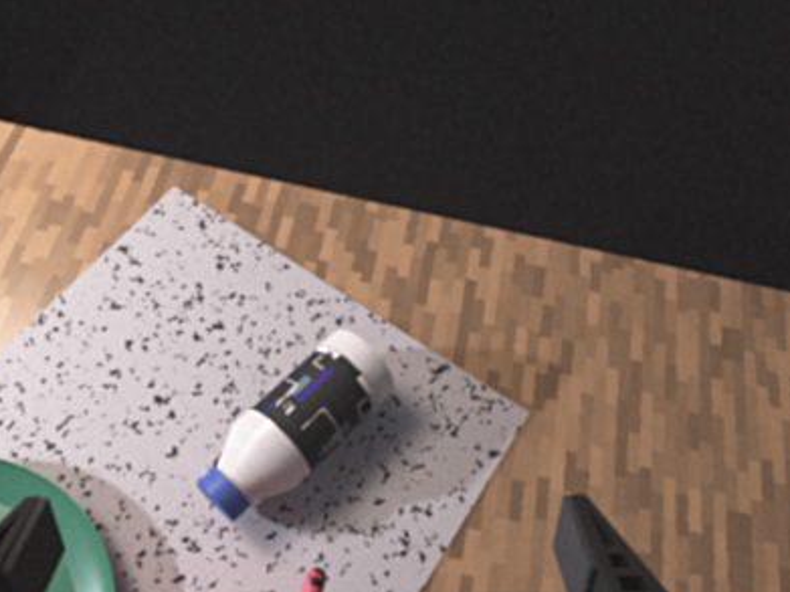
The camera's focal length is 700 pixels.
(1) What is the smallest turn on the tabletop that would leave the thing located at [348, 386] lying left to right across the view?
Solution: 48°.
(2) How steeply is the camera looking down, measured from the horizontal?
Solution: 59°.
